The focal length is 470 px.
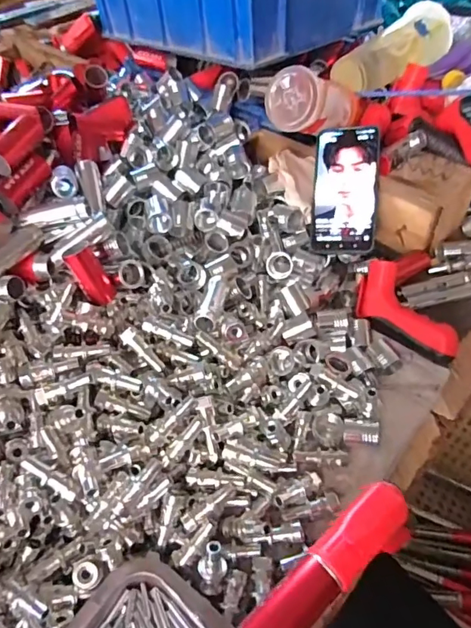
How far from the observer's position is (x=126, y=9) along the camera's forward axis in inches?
29.92

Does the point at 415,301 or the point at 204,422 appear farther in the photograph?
the point at 415,301

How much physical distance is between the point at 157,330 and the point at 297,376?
148mm

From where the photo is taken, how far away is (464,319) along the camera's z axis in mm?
550

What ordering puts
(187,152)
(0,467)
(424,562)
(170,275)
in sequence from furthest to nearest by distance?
(424,562)
(187,152)
(170,275)
(0,467)

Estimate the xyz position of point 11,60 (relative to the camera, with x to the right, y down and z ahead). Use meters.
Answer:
(-0.450, -0.509, 0.952)

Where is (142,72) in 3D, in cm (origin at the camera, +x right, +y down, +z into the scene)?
(-14.6, -37.7, 74.2)

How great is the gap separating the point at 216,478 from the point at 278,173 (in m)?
0.375

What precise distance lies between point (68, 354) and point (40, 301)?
0.087m

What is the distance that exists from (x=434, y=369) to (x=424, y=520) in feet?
1.754

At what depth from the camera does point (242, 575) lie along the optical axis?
14.95 inches

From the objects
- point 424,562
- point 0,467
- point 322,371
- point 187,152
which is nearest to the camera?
point 0,467

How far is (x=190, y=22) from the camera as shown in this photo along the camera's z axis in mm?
663

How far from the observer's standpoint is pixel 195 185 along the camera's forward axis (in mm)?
573

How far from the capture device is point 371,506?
1.000 feet

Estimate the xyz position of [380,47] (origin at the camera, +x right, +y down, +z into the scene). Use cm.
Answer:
(19.7, -36.3, 65.5)

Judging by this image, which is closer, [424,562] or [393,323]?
[393,323]

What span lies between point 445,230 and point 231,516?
1.433ft

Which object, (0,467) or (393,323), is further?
(393,323)

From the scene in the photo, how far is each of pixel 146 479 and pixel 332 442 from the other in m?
0.181

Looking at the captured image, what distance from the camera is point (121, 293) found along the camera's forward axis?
492mm

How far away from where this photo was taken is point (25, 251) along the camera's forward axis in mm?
460

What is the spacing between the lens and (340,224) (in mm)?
569
